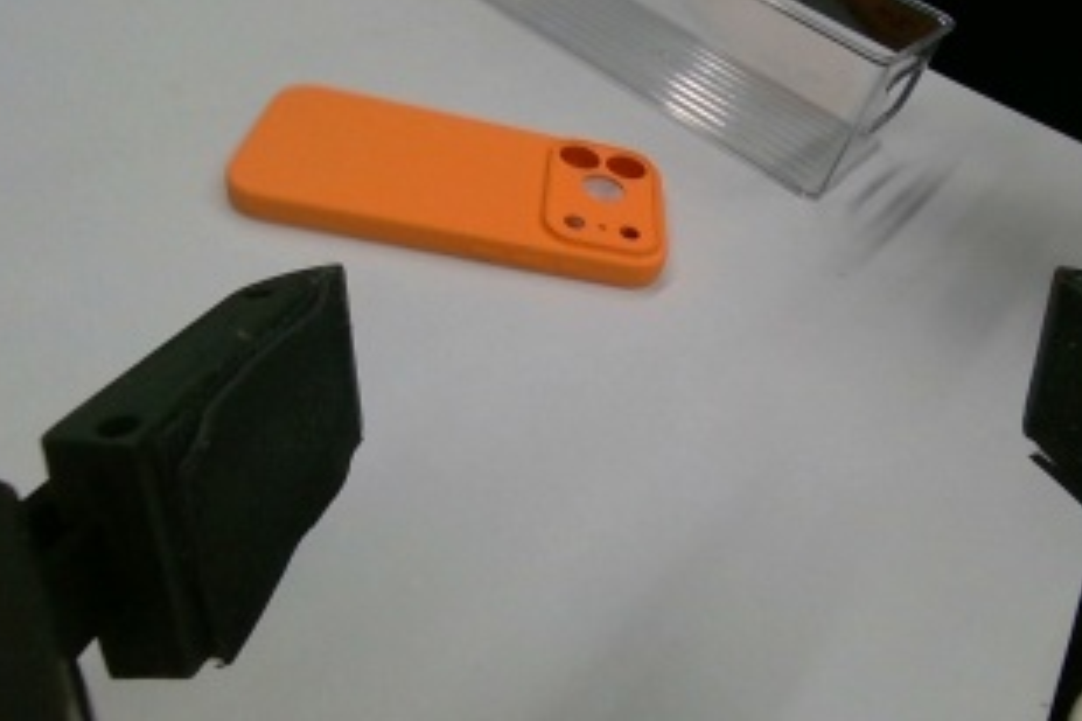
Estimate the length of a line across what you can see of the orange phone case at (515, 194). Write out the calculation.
Real size: about 14.8 cm
Endpoints: (247, 144), (663, 223)
Apparent size = sqrt((663 - 247)^2 + (223 - 144)^2) = 423 px
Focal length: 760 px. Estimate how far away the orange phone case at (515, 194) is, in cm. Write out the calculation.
Distance from the camera = focal length * real size / apparent size = 760 * 14.8 / 423 = 26.6 cm
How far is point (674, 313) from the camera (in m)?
0.273
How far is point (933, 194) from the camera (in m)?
0.394
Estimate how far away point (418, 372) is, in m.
0.224
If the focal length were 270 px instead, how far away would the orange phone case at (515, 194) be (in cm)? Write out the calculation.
Distance from the camera = focal length * real size / apparent size = 270 * 14.8 / 423 = 9.4 cm
